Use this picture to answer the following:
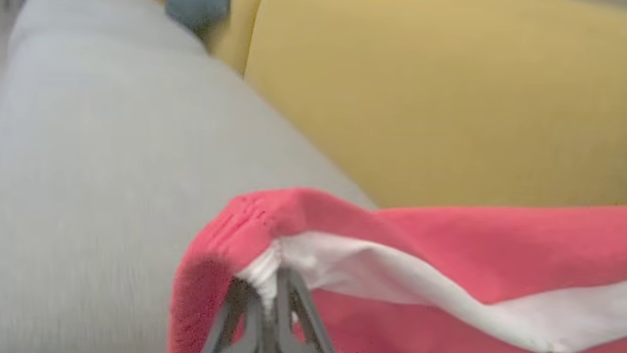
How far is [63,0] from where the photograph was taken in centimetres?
155.7

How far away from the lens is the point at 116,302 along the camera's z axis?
1.254ft

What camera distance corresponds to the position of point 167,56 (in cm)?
117.4

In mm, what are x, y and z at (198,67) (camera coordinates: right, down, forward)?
(-285, -267, 1188)

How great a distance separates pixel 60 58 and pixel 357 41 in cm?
59.1

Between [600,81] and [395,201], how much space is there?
313mm

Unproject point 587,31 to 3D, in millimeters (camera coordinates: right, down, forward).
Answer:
(308, -161, 584)

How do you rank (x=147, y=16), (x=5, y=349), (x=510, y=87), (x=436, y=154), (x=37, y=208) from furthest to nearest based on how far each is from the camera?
(x=147, y=16)
(x=436, y=154)
(x=510, y=87)
(x=37, y=208)
(x=5, y=349)

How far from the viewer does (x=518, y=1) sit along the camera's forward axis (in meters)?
0.692

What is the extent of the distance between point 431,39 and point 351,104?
7.92 inches

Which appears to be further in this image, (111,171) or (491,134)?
(491,134)

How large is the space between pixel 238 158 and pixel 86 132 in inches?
8.35

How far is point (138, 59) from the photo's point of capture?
3.496 feet

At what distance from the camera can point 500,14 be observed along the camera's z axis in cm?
69.1

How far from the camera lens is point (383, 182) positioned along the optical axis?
0.797m

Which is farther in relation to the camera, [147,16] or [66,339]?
[147,16]

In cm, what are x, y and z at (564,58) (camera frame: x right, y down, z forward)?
(28.2, -13.1, 58.1)

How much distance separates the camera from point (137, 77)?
3.052 feet

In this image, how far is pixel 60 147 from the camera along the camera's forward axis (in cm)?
58.1

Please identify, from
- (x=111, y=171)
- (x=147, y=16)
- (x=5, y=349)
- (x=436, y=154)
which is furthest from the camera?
(x=147, y=16)

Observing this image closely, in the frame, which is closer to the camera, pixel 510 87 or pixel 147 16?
pixel 510 87

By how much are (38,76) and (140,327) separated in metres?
0.652

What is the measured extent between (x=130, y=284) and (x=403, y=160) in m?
0.488
